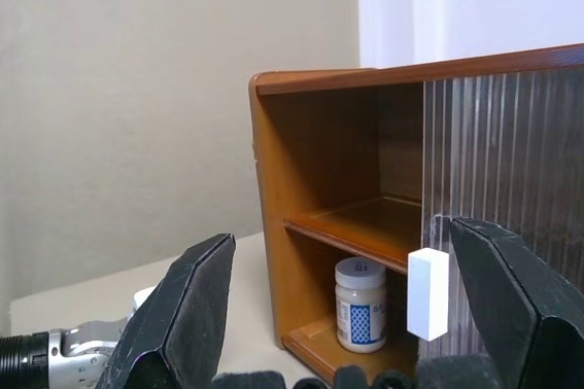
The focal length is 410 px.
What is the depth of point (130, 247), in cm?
78.4
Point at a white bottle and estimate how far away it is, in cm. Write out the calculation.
Pixel: (361, 289)
Opposite edges: (337, 305), (385, 305)
Apparent span = 385 - 337 = 48 px
Actual span ≈ 4.9 cm
Distance = focal length × actual span / apparent span = 410 × 4.9 / 48 = 41.9 cm
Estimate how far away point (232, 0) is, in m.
0.783
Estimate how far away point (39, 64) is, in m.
0.654
